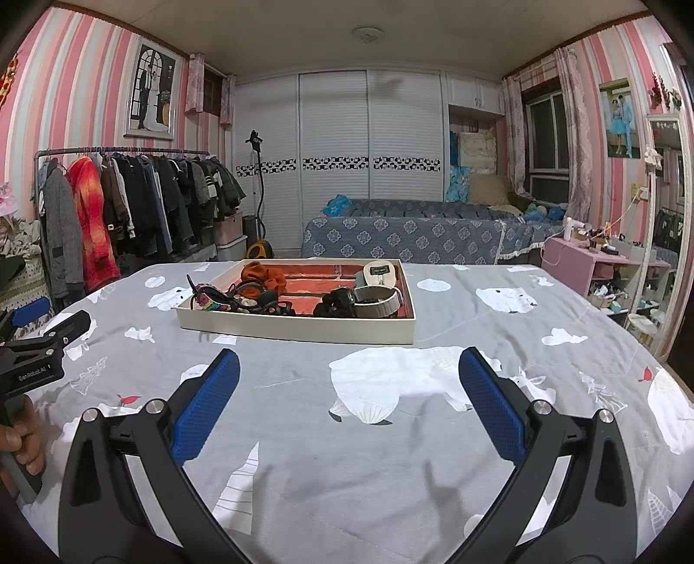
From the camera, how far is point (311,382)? 24.5 centimetres
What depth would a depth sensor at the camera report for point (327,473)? 14.6 centimetres
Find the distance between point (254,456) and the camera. 15.7 centimetres
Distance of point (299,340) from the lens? 31.8 centimetres
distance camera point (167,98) 179.0 centimetres
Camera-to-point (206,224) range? 217.7 centimetres
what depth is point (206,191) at 202.1 centimetres
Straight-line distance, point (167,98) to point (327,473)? 309.6 centimetres
